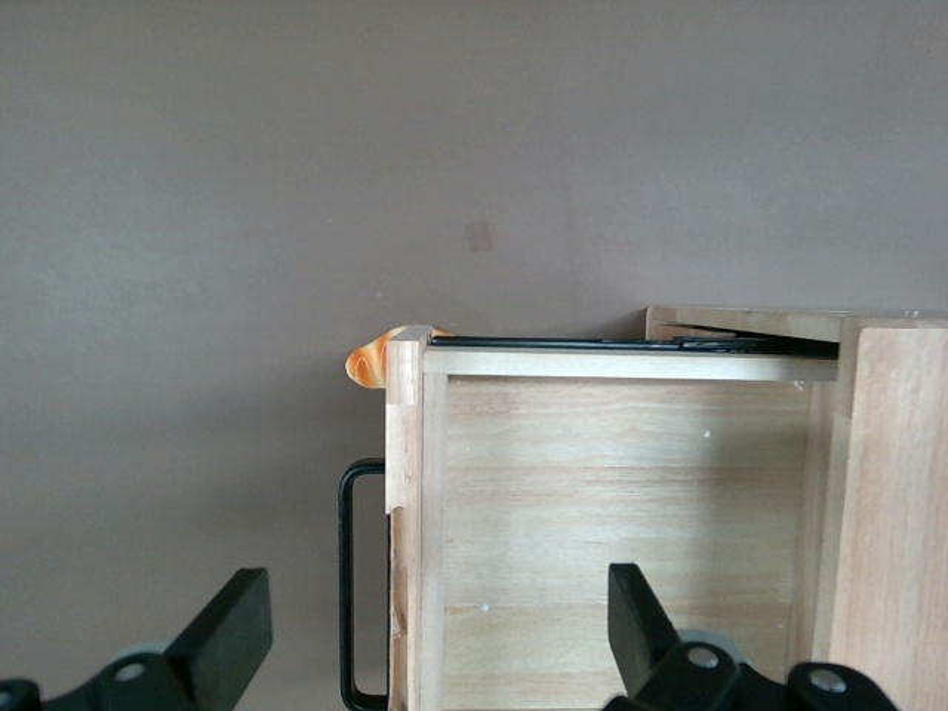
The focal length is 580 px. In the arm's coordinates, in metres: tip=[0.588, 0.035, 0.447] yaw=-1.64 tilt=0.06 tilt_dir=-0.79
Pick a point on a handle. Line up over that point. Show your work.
Handle: at (347, 658)
Spot straight below the gripper: (445, 414)
Offset right in the picture ≈ -0.067 m
Offset up in the picture ≈ -0.161 m
Picture right, in the arm's axes = (cos(yaw), sin(yaw)) = (cos(-1.64), sin(-1.64)) = (-0.069, -0.998)
Picture up, in the arm's axes = (-sin(yaw), cos(yaw)) = (0.998, -0.069)
Move = offset right × picture right + offset up × picture up = -0.067 × (-0.069, -0.998) + (-0.161) × (0.998, -0.069) = (-0.156, 0.078) m
Target = tip + move = (0.588, 0.035) + (-0.156, 0.078) = (0.432, 0.113) m
Distance to move = √((-0.156)² + 0.078²) = 0.174 m
Lined up already (within 0.02 m)? 0.174 ≥ 0.02, so no
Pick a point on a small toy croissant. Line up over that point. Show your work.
Small toy croissant: at (366, 362)
Spot straight below the gripper: (445, 414)
Offset right in the picture ≈ -0.082 m
Offset up in the picture ≈ 0.005 m
Picture right, in the arm's axes = (cos(yaw), sin(yaw)) = (cos(-1.64), sin(-1.64)) = (-0.069, -0.998)
Picture up, in the arm's axes = (-sin(yaw), cos(yaw)) = (0.998, -0.069)
Move = offset right × picture right + offset up × picture up = -0.082 × (-0.069, -0.998) + 0.005 × (0.998, -0.069) = (0.011, 0.081) m
Target = tip + move = (0.588, 0.035) + (0.011, 0.081) = (0.599, 0.116) m
Distance to move = √(0.011² + 0.081²) = 0.082 m
Lined up already (within 0.02 m)? 0.082 ≥ 0.02, so no
